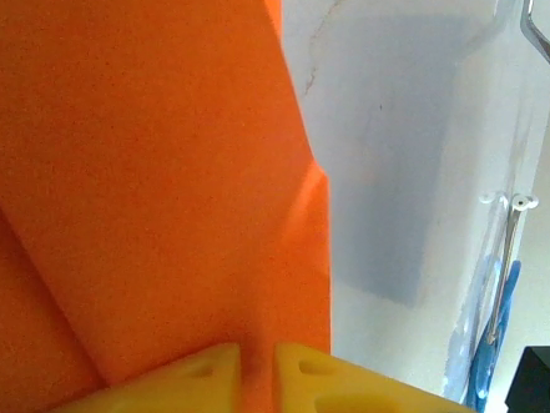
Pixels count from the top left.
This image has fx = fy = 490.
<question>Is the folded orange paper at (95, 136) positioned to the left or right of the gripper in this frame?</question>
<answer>Left.</answer>
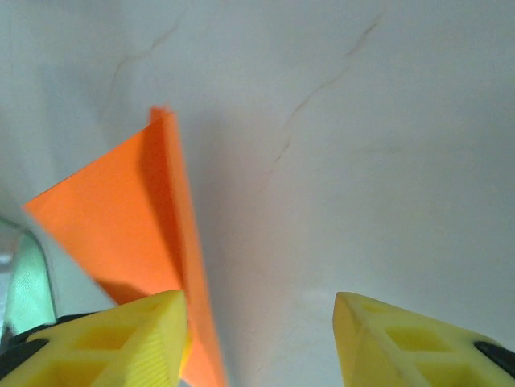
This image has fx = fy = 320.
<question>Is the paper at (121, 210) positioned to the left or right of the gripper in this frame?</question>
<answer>Left.</answer>
